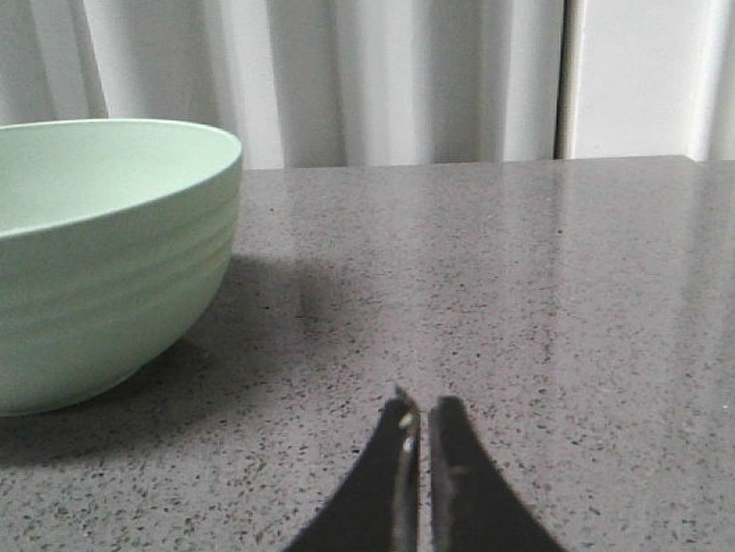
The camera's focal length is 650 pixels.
Fingertips to the bowl at (115, 211): how far?
A. 308 mm
B. 150 mm
C. 215 mm
D. 105 mm
B. 150 mm
